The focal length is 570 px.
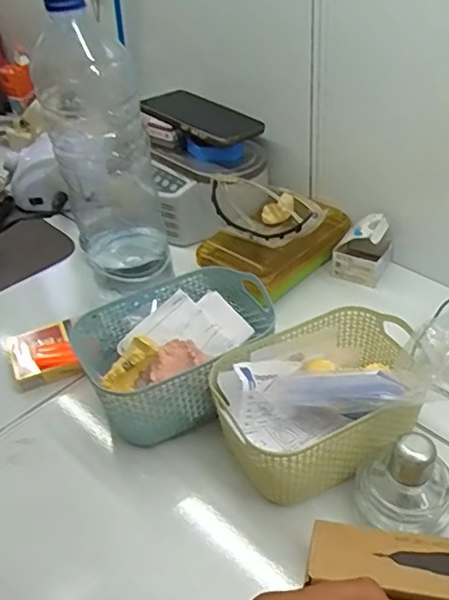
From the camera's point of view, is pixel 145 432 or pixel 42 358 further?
pixel 42 358

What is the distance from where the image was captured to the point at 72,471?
0.536m

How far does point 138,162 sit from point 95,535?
0.352m

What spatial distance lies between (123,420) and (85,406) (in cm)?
12.1

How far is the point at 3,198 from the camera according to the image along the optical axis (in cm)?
84.3

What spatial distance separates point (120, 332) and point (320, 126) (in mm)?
347

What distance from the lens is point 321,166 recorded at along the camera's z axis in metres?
0.716

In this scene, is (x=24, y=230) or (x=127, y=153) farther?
(x=24, y=230)

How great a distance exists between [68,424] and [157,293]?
146mm

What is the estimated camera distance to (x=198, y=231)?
2.411 ft

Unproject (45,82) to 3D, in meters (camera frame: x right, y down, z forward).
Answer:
(-0.157, -0.192, 0.546)

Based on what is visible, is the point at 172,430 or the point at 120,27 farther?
the point at 120,27

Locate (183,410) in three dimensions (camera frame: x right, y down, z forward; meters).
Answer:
(-0.034, 0.096, 0.493)

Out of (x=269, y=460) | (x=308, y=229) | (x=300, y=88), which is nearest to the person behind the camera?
(x=269, y=460)

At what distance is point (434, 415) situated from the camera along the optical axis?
19.82 inches

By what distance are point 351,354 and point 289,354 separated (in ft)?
0.223

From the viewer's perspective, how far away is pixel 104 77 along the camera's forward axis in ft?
1.694

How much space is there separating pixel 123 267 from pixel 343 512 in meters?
0.344

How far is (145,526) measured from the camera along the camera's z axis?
1.748 feet

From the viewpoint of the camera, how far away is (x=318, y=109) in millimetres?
685

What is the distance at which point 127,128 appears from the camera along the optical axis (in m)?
0.539

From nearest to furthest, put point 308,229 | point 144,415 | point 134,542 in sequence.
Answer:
point 144,415 → point 134,542 → point 308,229

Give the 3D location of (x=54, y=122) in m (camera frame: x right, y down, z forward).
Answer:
(-0.155, -0.162, 0.562)
